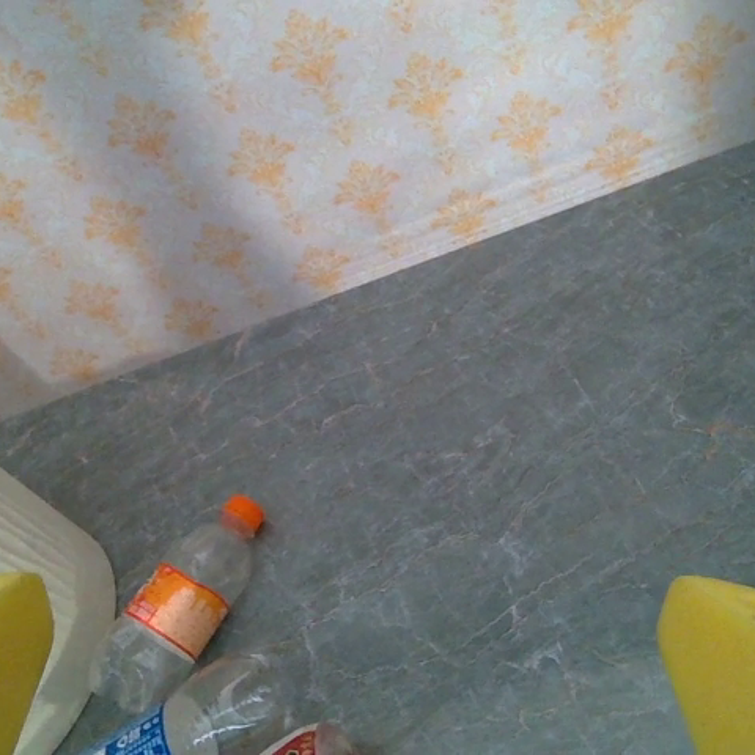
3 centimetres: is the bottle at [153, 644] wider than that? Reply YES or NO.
YES

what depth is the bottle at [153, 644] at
39.2 centimetres

